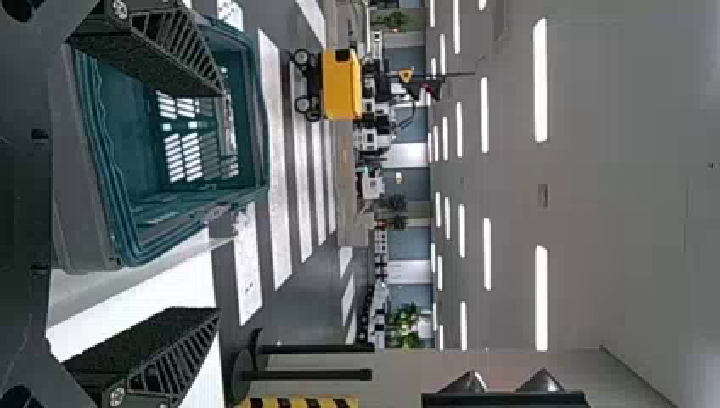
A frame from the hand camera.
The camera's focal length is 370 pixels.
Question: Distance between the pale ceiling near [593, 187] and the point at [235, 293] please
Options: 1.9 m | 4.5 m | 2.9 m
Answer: 2.9 m

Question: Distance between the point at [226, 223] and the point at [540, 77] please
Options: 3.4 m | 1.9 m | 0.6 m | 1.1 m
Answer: 3.4 m

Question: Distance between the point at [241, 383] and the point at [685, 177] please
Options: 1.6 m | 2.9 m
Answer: 2.9 m

